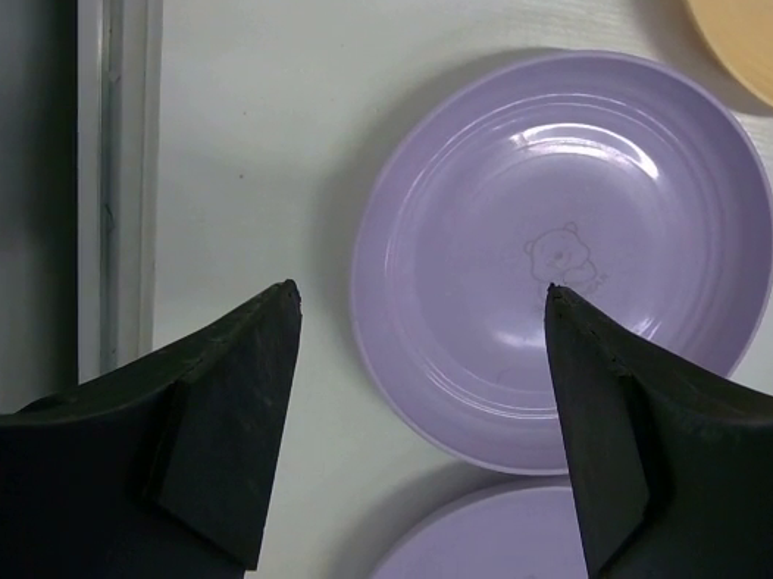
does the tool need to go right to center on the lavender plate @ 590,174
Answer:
Yes
